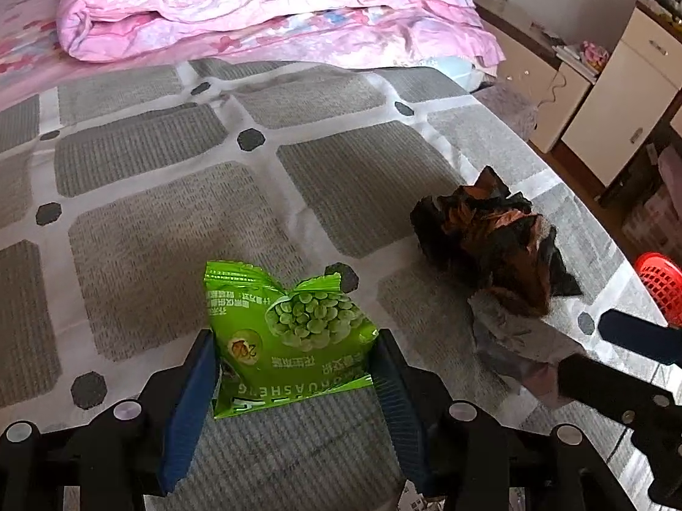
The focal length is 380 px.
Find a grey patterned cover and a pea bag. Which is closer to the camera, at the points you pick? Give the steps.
Grey patterned cover: pixel (35, 278), depth ≈ 15.5 cm
Pea bag: pixel (304, 341), depth ≈ 11.4 cm
Comparison: 11.4 < 15.5
Closer: pea bag
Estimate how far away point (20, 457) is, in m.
0.06
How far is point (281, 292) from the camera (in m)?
0.12
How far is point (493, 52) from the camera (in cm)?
81.9
